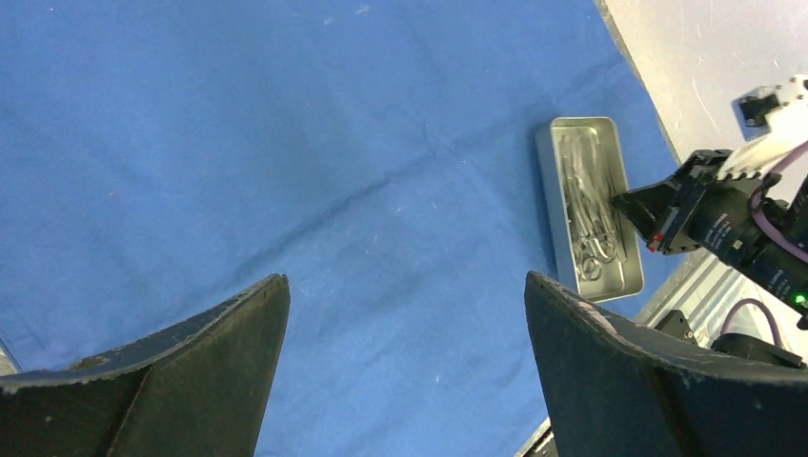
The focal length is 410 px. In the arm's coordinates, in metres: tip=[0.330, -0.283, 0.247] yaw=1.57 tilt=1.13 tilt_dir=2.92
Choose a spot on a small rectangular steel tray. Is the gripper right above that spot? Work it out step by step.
Small rectangular steel tray: at (621, 281)
Spot straight below the gripper: (299, 299)
Error right in the picture ≈ 0.376 m
Error up in the picture ≈ 0.022 m
Picture right, in the arm's axes = (cos(yaw), sin(yaw)) = (cos(1.57), sin(1.57)) = (0.001, 1.000)
Picture up, in the arm's axes = (-sin(yaw), cos(yaw)) = (-1.000, 0.001)
Move = error right × picture right + error up × picture up = 0.376 × (0.001, 1.000) + 0.022 × (-1.000, 0.001) = (-0.022, 0.376) m
New position = tip + move = (0.330, -0.283) + (-0.022, 0.376) = (0.308, 0.093) m
Length of the move = √((-0.022)² + 0.376²) = 0.377 m
Lined up (within 0.02 m)? 0.377 ≥ 0.02, so no
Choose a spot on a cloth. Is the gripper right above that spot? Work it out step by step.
Cloth: at (248, 138)
Spot straight below the gripper: (299, 299)
Error right in the picture ≈ -0.050 m
Error up in the picture ≈ 0.136 m
Picture right, in the arm's axes = (cos(yaw), sin(yaw)) = (cos(1.57), sin(1.57)) = (0.001, 1.000)
Picture up, in the arm's axes = (-sin(yaw), cos(yaw)) = (-1.000, 0.001)
Move = error right × picture right + error up × picture up = -0.050 × (0.001, 1.000) + 0.136 × (-1.000, 0.001) = (-0.136, -0.050) m
New position = tip + move = (0.330, -0.283) + (-0.136, -0.050) = (0.194, -0.333) m
Length of the move = √((-0.136)² + (-0.050)²) = 0.145 m
Lined up (within 0.02 m)? 0.145 ≥ 0.02, so no
